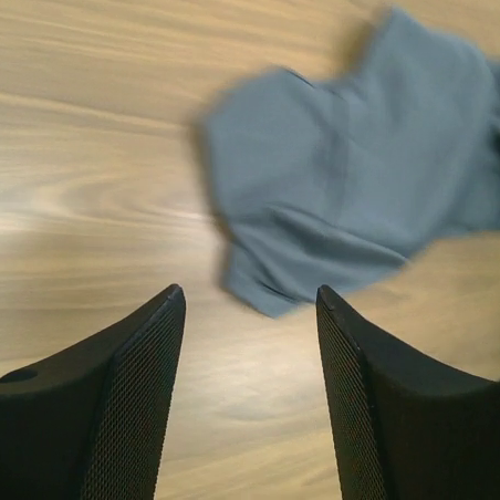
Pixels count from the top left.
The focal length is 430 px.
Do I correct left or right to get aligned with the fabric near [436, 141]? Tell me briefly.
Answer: The side of the gripper that the fabric near [436, 141] is on is the right.
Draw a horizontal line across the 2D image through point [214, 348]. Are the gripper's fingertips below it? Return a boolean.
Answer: False.
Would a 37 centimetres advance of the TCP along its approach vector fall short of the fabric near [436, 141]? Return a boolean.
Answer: false
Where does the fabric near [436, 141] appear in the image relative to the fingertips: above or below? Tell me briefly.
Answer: The fabric near [436, 141] appears above the fingertips in the image.
